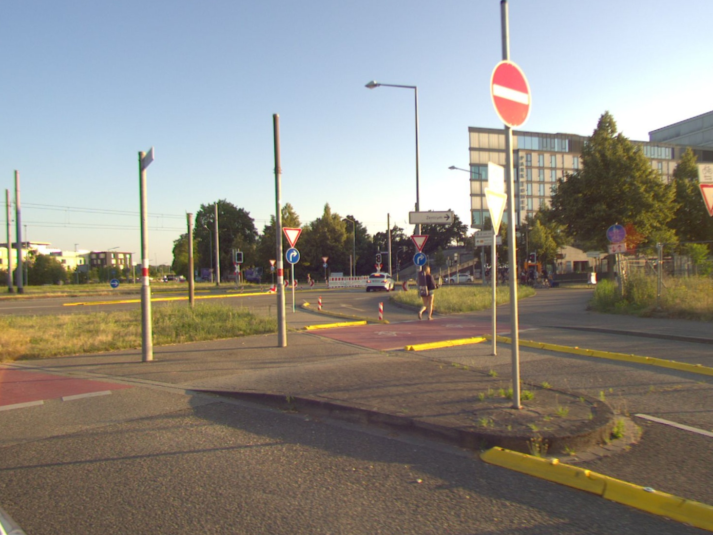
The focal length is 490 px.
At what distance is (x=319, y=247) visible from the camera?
78420 millimetres

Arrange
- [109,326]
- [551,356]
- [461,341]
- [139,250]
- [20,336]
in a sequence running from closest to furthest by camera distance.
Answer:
[551,356]
[139,250]
[461,341]
[20,336]
[109,326]

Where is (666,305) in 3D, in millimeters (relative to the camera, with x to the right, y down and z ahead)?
(8550, 1018, 13000)

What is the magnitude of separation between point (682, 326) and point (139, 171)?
12.0m

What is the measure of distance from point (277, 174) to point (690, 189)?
4843 centimetres

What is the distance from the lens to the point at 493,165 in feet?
26.8

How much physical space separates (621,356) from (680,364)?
90cm

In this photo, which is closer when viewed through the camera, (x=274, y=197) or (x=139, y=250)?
(x=139, y=250)

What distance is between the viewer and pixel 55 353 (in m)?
9.65

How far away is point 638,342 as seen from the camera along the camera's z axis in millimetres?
9450

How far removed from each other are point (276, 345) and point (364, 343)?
1.86m

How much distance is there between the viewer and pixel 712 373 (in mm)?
6342

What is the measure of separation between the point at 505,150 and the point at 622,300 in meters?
13.5

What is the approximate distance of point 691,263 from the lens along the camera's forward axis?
32091 millimetres

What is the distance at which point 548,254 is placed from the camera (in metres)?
69.0

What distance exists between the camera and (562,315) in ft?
49.6

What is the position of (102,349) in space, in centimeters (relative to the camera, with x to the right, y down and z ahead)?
(-515, 162, 1012)

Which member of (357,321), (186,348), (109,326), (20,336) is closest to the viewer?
(186,348)

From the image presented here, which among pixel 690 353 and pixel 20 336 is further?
pixel 20 336

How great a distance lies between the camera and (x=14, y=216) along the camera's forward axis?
35878 millimetres

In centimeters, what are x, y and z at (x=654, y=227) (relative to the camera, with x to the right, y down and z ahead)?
(2511, -327, 3987)

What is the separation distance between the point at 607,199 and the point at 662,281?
94.8 ft
